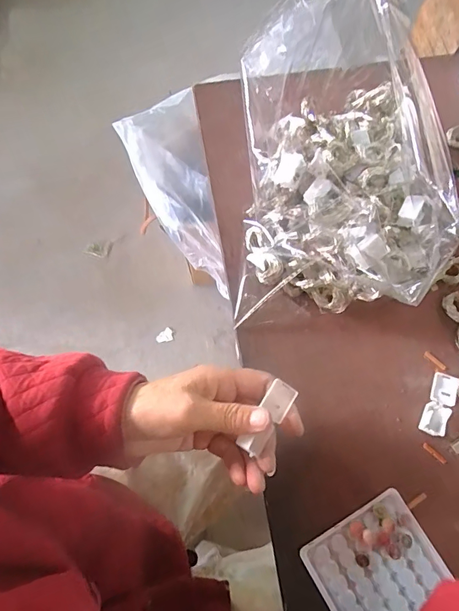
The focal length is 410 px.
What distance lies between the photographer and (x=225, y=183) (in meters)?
0.433

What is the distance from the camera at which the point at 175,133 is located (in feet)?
3.216

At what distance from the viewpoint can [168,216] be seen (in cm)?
89.4

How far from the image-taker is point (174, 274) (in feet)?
3.940

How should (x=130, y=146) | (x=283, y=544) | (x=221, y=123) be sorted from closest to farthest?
(x=283, y=544) → (x=221, y=123) → (x=130, y=146)

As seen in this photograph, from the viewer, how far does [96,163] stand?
50.92 inches

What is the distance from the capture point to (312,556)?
0.314 m

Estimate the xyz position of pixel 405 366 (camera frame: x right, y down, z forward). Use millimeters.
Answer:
(162, 56, 372)

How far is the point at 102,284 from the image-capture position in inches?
48.52

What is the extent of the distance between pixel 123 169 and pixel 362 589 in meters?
1.173

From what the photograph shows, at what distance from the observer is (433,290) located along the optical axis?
0.400m

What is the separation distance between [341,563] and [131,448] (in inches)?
7.36

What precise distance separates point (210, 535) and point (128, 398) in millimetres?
358

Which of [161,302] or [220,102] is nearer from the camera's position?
[220,102]

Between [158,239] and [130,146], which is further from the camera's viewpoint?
[158,239]

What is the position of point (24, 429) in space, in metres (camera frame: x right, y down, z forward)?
(-0.140, 0.085, 0.279)

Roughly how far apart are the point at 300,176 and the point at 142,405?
0.761 feet

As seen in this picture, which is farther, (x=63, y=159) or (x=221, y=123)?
(x=63, y=159)

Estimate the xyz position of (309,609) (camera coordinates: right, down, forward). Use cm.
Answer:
(6.1, 23.4, 30.6)

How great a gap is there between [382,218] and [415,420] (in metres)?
0.180

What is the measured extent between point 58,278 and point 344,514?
111.6 centimetres

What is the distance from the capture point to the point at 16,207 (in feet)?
4.261

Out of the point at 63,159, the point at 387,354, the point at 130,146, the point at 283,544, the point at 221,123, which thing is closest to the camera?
the point at 283,544
